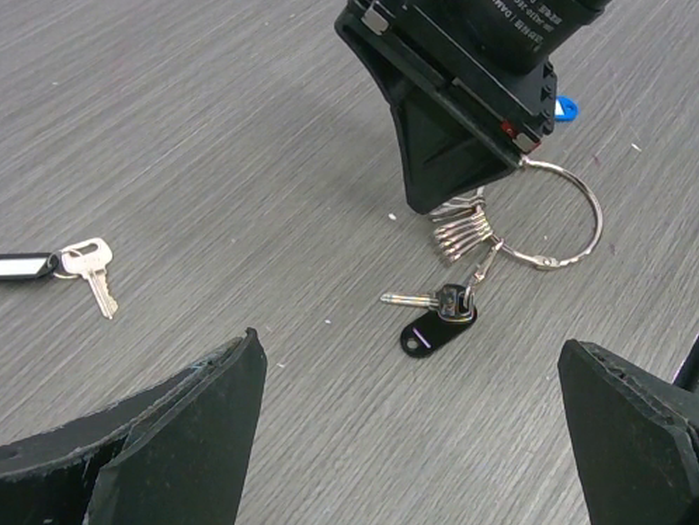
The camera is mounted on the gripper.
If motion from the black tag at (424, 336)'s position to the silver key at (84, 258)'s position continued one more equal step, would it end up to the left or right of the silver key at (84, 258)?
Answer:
left
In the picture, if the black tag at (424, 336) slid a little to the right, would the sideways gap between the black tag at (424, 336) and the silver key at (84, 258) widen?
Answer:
yes
